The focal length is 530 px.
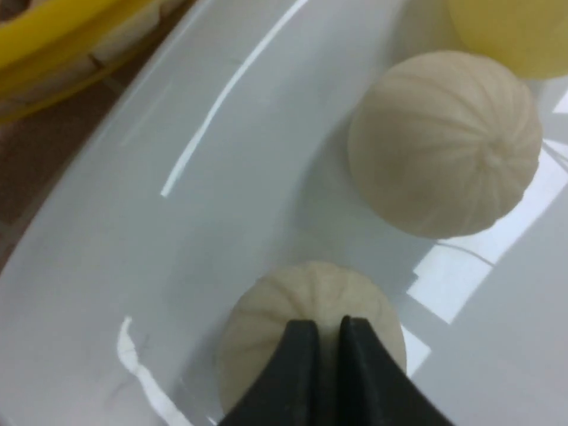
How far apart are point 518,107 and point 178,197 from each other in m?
0.096

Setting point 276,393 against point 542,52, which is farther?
point 542,52

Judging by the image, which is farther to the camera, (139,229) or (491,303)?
(491,303)

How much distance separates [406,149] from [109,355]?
4.07 inches

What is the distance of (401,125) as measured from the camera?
136 millimetres

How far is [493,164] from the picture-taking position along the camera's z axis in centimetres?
13.0

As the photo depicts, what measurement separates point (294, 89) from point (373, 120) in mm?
29

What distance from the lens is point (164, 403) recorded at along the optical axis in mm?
164

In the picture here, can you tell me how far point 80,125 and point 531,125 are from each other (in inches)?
4.84

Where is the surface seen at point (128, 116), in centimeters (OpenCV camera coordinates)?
(-4.4, -2.7, 15.3)

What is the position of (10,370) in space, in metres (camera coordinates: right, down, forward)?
(-0.078, 0.045, 0.155)

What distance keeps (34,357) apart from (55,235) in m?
0.036

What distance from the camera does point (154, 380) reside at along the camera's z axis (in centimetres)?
16.2

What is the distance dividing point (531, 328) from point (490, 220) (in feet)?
0.289

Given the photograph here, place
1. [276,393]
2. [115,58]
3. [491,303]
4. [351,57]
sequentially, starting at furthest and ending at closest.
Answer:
[491,303], [351,57], [115,58], [276,393]

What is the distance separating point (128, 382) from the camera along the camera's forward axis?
0.524 ft

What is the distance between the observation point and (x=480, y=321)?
0.197m

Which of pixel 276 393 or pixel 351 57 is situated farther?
pixel 351 57

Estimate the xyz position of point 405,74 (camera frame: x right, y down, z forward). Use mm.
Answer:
(32, -37, 141)

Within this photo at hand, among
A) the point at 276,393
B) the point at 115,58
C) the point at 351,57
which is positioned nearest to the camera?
the point at 276,393

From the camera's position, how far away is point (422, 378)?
0.194 metres

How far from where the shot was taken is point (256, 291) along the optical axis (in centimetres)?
12.4

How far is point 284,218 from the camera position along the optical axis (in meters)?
0.169
